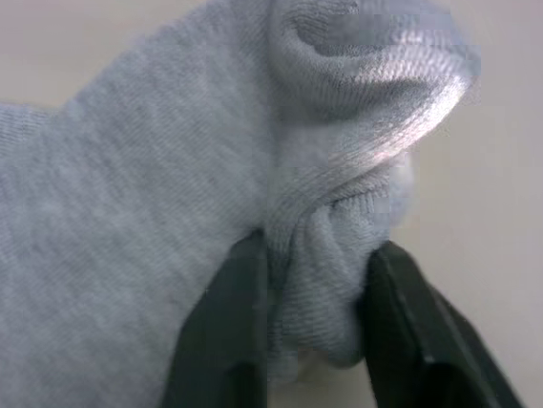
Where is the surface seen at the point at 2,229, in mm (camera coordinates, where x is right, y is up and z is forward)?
(-71, -7, 97)

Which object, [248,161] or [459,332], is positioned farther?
[248,161]

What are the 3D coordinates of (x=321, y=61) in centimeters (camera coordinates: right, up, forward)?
(1.0, 2.9, 7.9)

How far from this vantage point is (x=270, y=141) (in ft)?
0.32

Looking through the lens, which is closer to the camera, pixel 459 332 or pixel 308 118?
pixel 459 332

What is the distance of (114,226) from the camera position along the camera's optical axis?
9.5 centimetres

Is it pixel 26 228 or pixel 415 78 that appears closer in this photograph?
pixel 415 78

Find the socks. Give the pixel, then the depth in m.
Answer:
(201, 204), 0.095 m

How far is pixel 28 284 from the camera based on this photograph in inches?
3.70

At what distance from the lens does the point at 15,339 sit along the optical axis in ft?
0.30

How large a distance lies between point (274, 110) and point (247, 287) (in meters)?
0.05

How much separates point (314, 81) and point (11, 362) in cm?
9.8

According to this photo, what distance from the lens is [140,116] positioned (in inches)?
3.89

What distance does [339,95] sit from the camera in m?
0.08

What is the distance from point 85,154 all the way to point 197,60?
0.127 feet

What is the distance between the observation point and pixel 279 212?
3.17 inches

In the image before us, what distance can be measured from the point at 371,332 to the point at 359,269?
12mm

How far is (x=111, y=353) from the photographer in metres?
0.09
